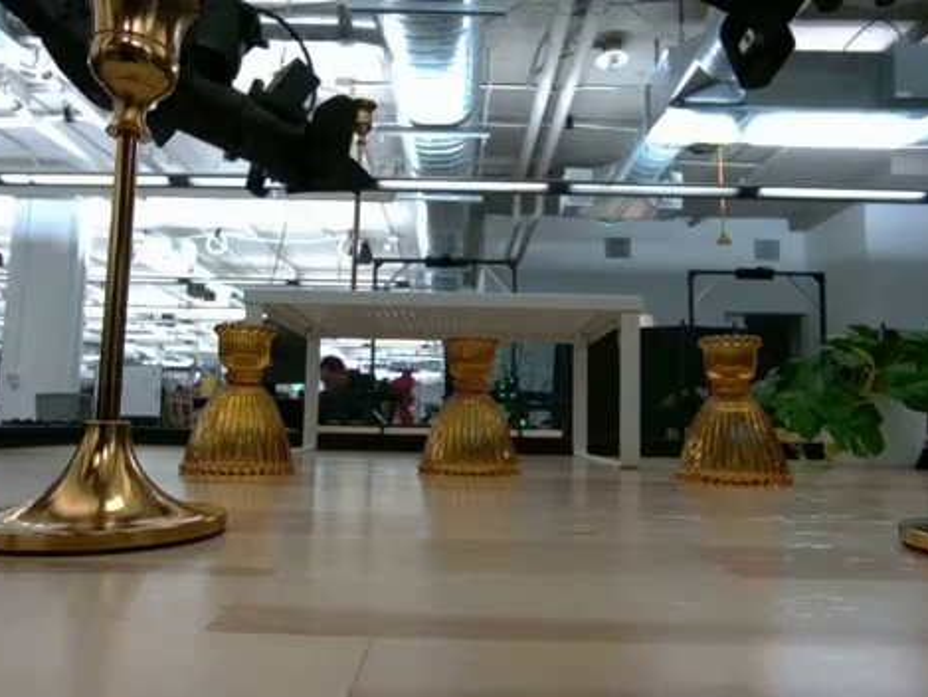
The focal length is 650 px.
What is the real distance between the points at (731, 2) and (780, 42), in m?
0.07
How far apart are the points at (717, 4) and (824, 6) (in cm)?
6.9
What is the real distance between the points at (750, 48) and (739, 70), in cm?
1.6
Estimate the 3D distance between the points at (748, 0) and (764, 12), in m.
0.01
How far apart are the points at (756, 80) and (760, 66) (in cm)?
1.5
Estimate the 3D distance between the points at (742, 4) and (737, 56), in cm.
7.6
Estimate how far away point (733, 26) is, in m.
0.49
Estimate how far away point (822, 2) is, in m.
0.42
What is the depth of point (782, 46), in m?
0.45
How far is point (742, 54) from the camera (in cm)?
47.9
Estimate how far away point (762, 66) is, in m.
0.45
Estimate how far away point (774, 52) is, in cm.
44.6
